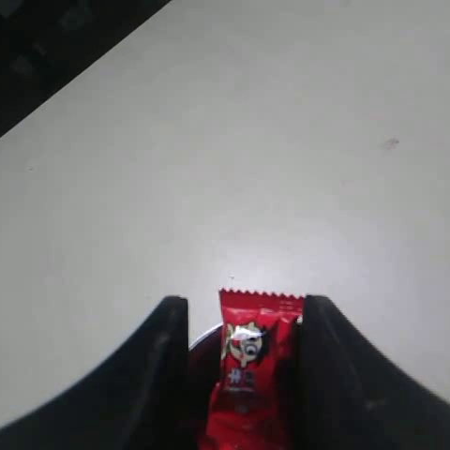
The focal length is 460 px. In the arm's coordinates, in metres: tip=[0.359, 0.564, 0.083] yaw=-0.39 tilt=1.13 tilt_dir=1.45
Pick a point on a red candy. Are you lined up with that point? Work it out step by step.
Red candy: at (247, 416)
Spot straight below the gripper: (246, 328)
Error right in the picture ≈ -0.001 m
Error up in the picture ≈ -0.022 m
Picture right, in the arm's axes = (cos(yaw), sin(yaw)) = (cos(-0.39), sin(-0.39)) = (0.925, -0.380)
Picture up, in the arm's axes = (-sin(yaw), cos(yaw)) = (0.380, 0.925)
Move = error right × picture right + error up × picture up = -0.001 × (0.925, -0.380) + (-0.022) × (0.380, 0.925) = (-0.009, -0.020) m
Goal = tip + move = (0.359, 0.564) + (-0.009, -0.020) = (0.350, 0.544) m
Length of the move = √((-0.009)² + (-0.020)²) = 0.022 m
Lined up (within 0.02 m)? 0.022 ≥ 0.02, so no
